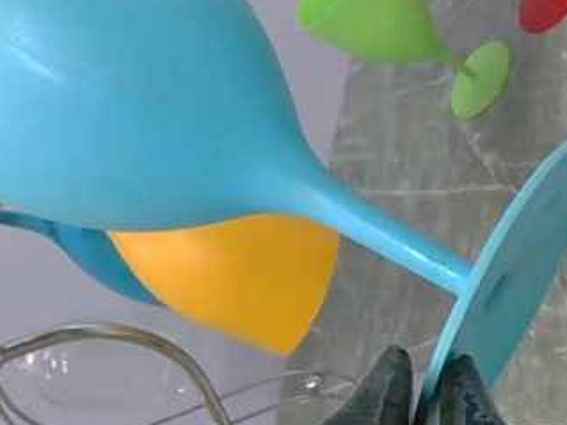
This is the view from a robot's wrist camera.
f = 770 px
What distance is the spot at (391,70) from the camera at? Roughly is fine. 842 mm
Under 580 mm from the camera, the spot at (287,418)? No
Which of these is closer to the viewer: the spot at (153,32) or the spot at (512,374)? The spot at (153,32)
Checking: how far is the spot at (512,374) from the spot at (276,143)? Roughly is fine. 399 mm
